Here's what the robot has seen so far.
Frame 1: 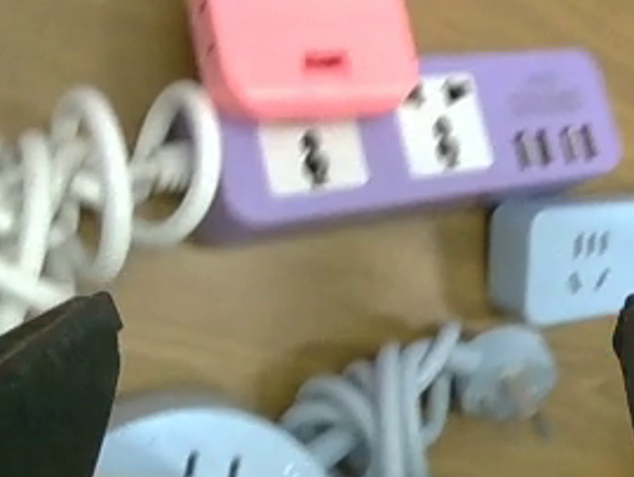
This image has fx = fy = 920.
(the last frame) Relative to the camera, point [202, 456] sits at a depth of 26.5 cm.
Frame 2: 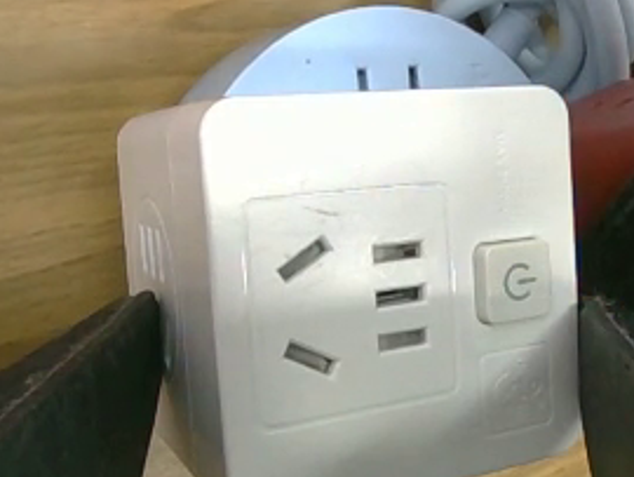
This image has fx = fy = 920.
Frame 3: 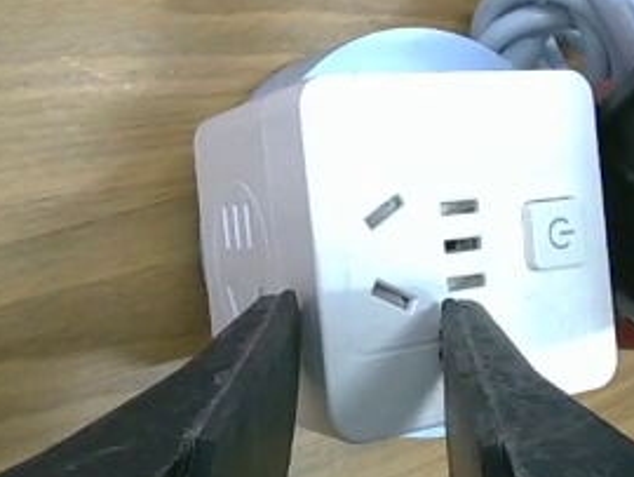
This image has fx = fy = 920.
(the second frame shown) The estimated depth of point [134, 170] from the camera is 15.7 cm.
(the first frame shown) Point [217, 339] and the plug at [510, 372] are 10.3 cm apart.
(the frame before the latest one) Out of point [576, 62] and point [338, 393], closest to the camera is point [338, 393].
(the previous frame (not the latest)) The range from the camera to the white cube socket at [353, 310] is 12.6 cm.
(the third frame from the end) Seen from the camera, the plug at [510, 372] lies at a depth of 32.2 cm.
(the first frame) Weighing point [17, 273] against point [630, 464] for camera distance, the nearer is point [17, 273].
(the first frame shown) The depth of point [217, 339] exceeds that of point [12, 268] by 7.6 cm.
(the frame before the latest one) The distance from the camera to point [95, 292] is 20.0 cm.
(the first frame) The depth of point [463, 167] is 30.5 cm.
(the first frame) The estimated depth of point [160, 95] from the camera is 27.8 cm.
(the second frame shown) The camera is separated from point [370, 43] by 19.1 cm.
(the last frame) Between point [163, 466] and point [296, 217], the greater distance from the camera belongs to point [296, 217].
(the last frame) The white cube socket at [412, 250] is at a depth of 14.8 cm.
